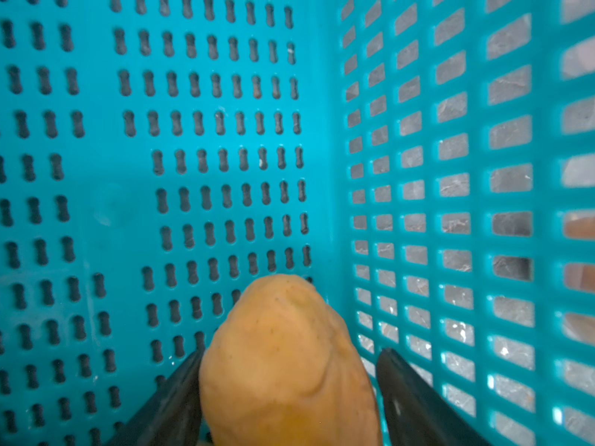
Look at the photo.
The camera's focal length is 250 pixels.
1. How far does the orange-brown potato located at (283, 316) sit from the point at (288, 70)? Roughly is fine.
approximately 10 cm
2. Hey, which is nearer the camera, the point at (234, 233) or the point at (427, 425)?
the point at (427, 425)
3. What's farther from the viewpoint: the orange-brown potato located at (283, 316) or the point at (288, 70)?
the point at (288, 70)
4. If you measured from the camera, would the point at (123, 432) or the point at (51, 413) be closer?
the point at (123, 432)
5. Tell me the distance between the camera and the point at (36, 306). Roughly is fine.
approximately 9 cm
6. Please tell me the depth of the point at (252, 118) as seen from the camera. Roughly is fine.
approximately 11 cm
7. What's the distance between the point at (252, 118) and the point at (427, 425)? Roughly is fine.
approximately 12 cm
